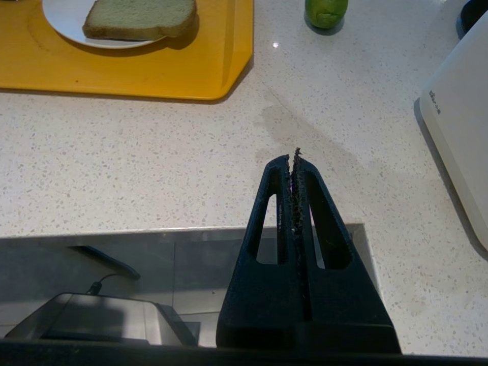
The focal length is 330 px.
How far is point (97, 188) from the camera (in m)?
0.347
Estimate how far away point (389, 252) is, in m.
0.349
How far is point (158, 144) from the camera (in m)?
0.379
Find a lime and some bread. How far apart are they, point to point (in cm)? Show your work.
Lime: pixel (330, 16), depth ≈ 46.2 cm
Bread: pixel (122, 19), depth ≈ 42.0 cm
Difference in the image plane ≈ 27.9 cm
Depth difference = 46.2 - 42.0 = 4.2 cm
Total distance = sqrt(difference in the image plane^2 + depth difference^2) = sqrt(27.9^2 + 4.2^2) = 28.2 cm
